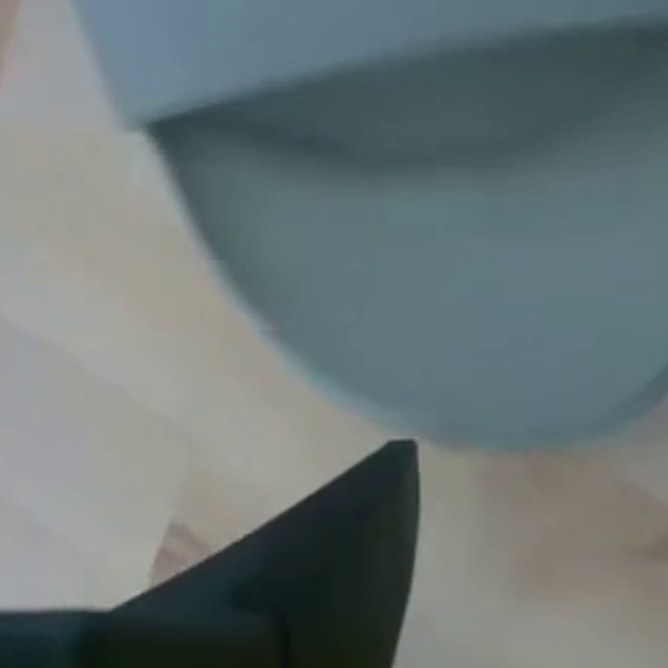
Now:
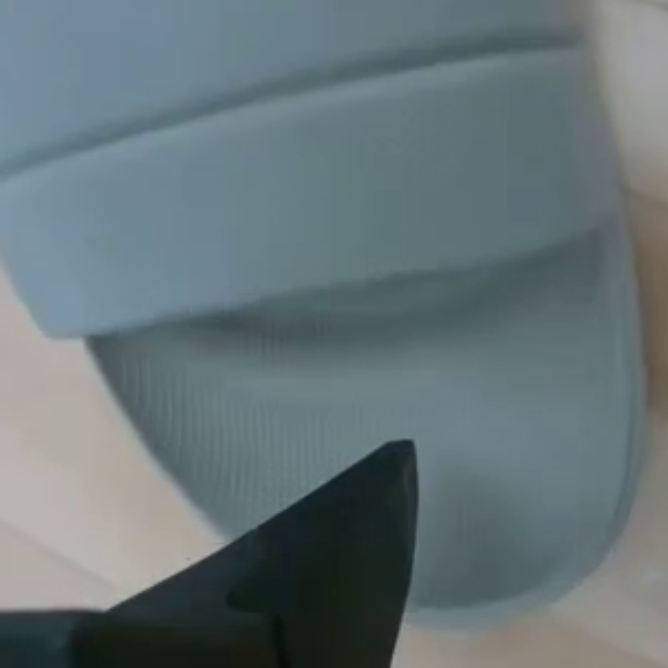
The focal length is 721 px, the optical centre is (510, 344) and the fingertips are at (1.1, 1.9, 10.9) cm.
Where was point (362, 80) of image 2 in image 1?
out of view
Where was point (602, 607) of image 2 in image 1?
[649, 458]
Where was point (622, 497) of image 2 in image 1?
out of view
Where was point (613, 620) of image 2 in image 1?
[659, 474]
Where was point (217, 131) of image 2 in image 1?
out of view
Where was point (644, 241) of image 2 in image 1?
out of view
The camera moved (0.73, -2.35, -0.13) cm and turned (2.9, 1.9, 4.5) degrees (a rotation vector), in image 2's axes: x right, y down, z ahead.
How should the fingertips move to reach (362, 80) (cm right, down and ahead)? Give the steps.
Match in image 1: out of view, so can't triangulate
Estimated depth ≈ 11.1 cm
Right of the camera = (x − centre x) × depth ÷ focal length = (362 − 510) × 11.1 ÷ 721 = -2.3 cm
Down from the camera = (y − centre y) × depth ÷ focal length = (80 − 344) × 11.1 ÷ 721 = -4.1 cm
Offset = (right, down, depth) − fingertips = (-2.3, -4.1, 11.1) − (1.1, 1.9, 10.9) = (-3.4, -6.0, 0.2) cm
Between the fingers? no
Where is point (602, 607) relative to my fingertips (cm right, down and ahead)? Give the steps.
Match in image 1: (649, 458)
Lens distortion: small
Corrected for the turn = (649, 458) rotated by (-2.9, -1.9, -4.5) degrees = (635, 484)
Shift in y = 484 − 607 = -123 px
Pixels from centre = 484 − 344 = 140 px
Depth = (focal length × move down − pixels from centre × move ahead) ÷ shift = (721 × (-2.35) − 140 × (-0.13)) ÷ (-123) = (-1694.35 − (-18.2)) ÷ (-123) = -1676.15 ÷ (-123) = 13.6 cm
Right of the camera = (x − centre x) × depth ÷ focal length = (602 − 510) × 13.6 ÷ 721 = 1.7 cm
Down from the camera = (y − centre y) × depth ÷ focal length = (607 − 344) × 13.6 ÷ 721 = 5.0 cm
Offset = (right, down, depth) − fingertips = (1.7, 5.0, 13.6) − (1.1, 1.9, 10.9) = (0.6, 3.1, 2.7) cm
Between the fingers? no
